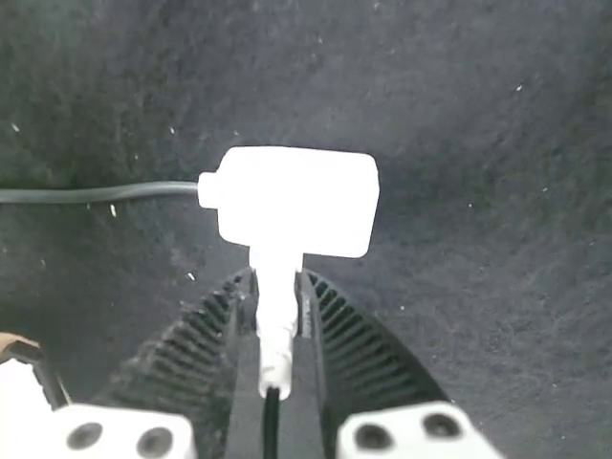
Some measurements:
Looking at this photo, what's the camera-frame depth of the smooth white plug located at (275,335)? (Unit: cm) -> about 11.8 cm
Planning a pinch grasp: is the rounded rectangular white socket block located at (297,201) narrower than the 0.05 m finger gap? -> yep
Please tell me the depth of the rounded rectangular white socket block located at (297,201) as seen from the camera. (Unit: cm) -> about 12.5 cm
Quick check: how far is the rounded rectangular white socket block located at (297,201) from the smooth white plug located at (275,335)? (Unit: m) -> about 0.038 m
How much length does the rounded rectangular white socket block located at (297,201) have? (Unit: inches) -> about 2.1 in
